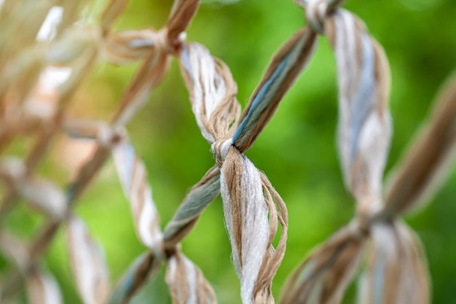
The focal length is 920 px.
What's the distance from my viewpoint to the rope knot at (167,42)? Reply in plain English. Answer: 42.9 centimetres, roughly.
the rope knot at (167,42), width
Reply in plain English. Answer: Best guess: 1.2 centimetres.
